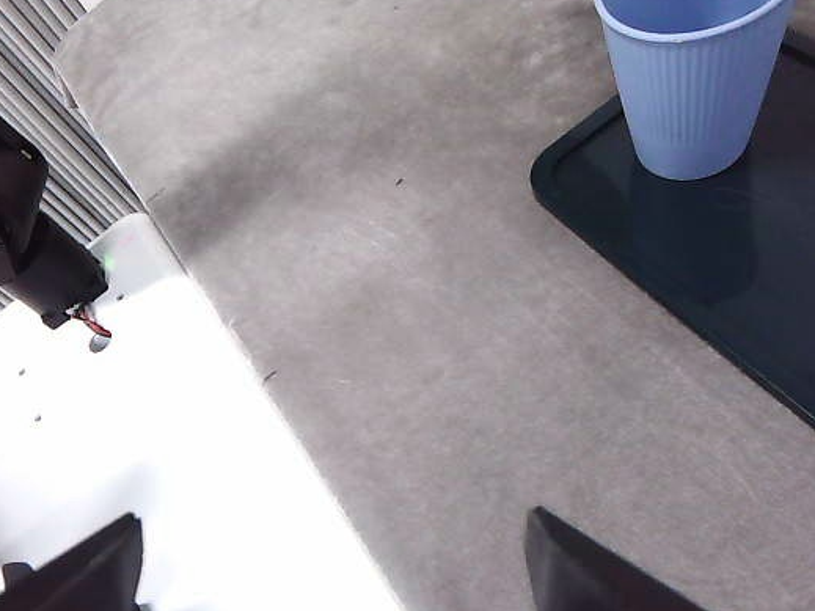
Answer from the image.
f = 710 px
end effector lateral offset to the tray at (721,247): 195 millimeters right.
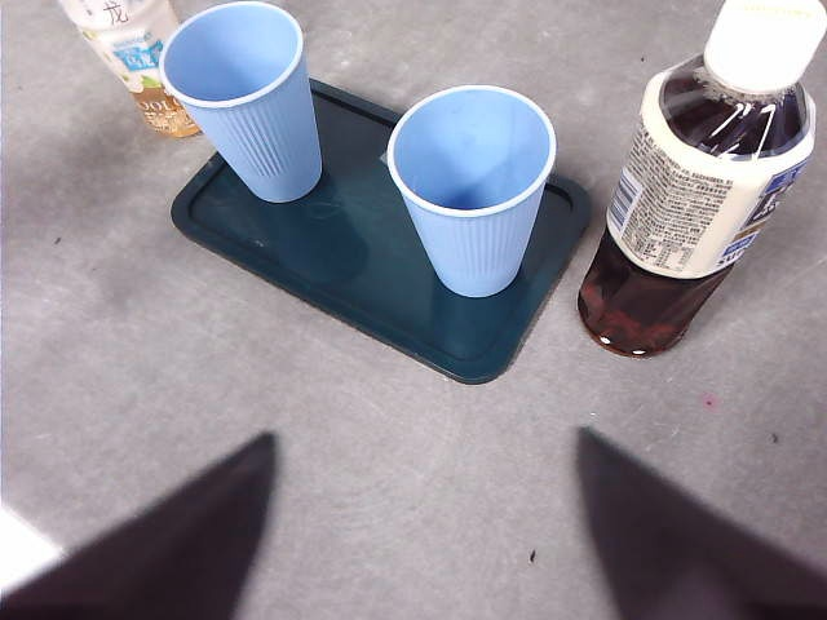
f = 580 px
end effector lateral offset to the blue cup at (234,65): 121 millimeters left.
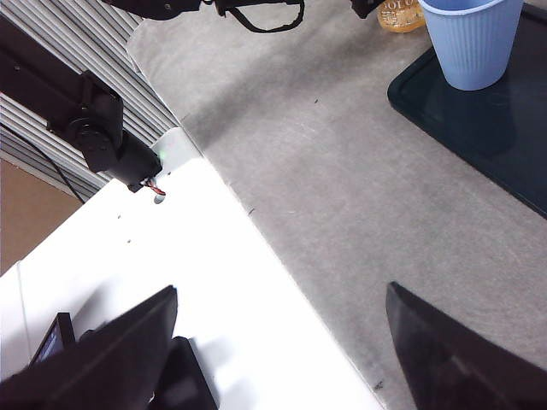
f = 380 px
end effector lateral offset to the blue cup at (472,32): 151 millimeters right.
